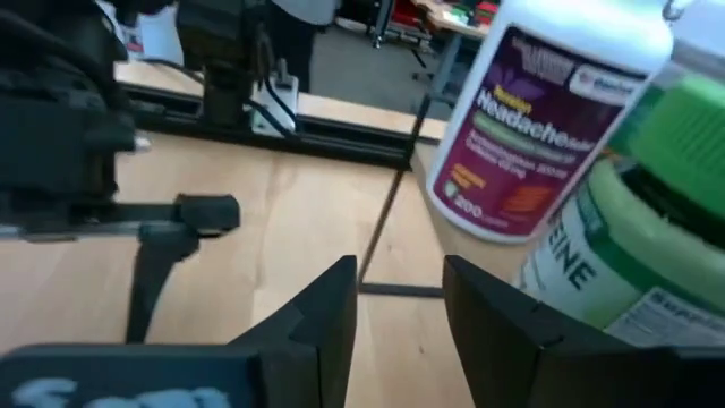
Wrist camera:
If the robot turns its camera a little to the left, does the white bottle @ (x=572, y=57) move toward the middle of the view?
No.
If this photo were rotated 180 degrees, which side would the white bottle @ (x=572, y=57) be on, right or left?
Left.
